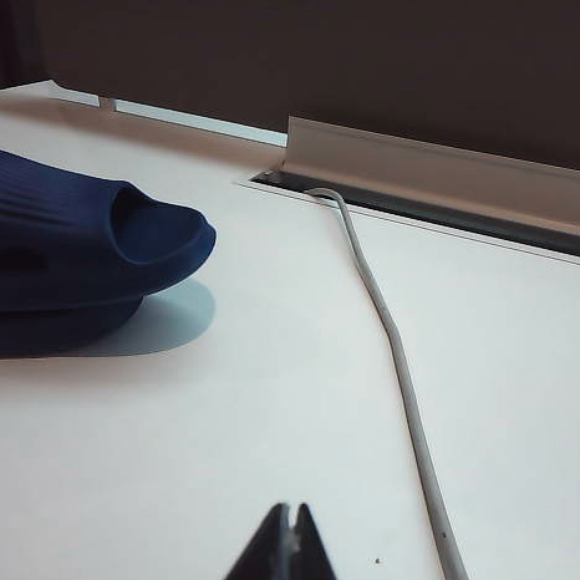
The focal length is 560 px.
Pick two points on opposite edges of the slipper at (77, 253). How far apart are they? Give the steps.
Physical size ≈ 8.5 cm
Edges: (77, 173), (77, 306)
Apparent size = 306 − 173 = 133 px
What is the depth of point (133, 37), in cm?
75.3
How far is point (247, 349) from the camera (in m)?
0.37
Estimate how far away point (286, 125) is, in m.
0.73
